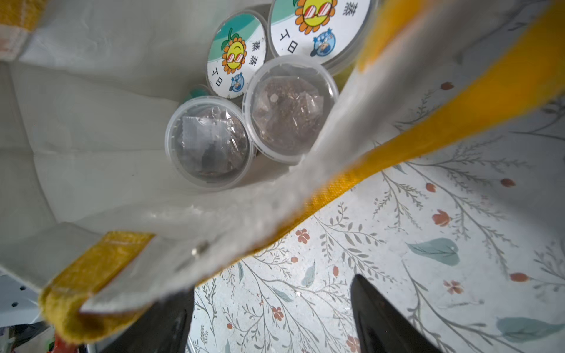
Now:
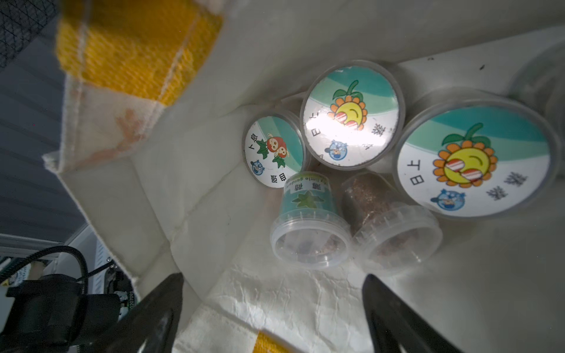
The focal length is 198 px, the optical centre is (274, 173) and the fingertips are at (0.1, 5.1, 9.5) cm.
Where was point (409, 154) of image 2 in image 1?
[277, 30]
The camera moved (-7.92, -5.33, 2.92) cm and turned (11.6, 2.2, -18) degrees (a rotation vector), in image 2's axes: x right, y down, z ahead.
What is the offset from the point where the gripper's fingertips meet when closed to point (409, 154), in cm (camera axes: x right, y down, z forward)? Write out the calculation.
Match in image 1: (277, 30)
Lens distortion: small
Corrected for the turn = (277, 30) rotated by (-11.6, -2.2, 18) degrees = (303, 89)
Disparity in x = 303 − 409 = -106 px
Pixels from centre = 303 − 274 = 29 px
Depth = (focal length × move right − pixels from centre × move ahead) ÷ disparity = (198 × (-7.92) − 29 × 2.92) ÷ (-106) = (-1568.16 − 84.68) ÷ (-106) = -1652.84 ÷ (-106) = 15.6 cm
Right of the camera = (x − centre x) × depth ÷ focal length = (409 − 274) × 15.6 ÷ 198 = 10.6 cm
Down from the camera = (y − centre y) × depth ÷ focal length = (154 − 173) × 15.6 ÷ 198 = -1.5 cm
Offset = (right, down, depth) − fingertips = (10.6, -1.5, 15.6) − (0.1, 5.1, 9.5) = (10.5, -6.6, 6.1) cm
Between the fingers? no
